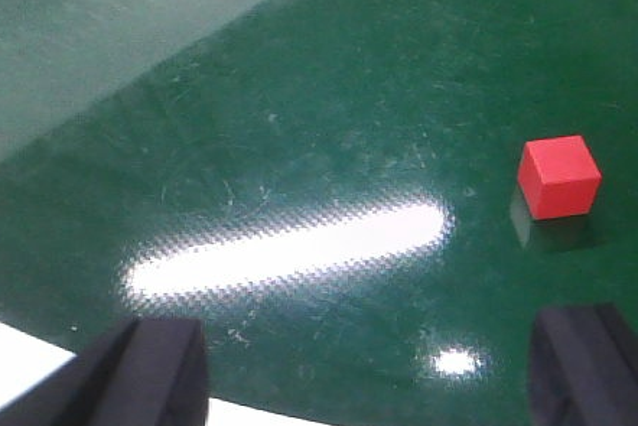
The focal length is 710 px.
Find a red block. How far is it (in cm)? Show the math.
Location: (556, 175)
Edges: (518, 182), (599, 171)
Size in pixels = sqrt((599 - 518)**2 + (182 - 171)**2) = 82 px
Actual size ~ 5.0 cm
Depth = focal length * actual size / size in pixels = 710 * 5.0 / 82 = 43.3 cm
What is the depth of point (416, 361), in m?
0.377
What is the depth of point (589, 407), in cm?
9.0
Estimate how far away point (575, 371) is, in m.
0.097
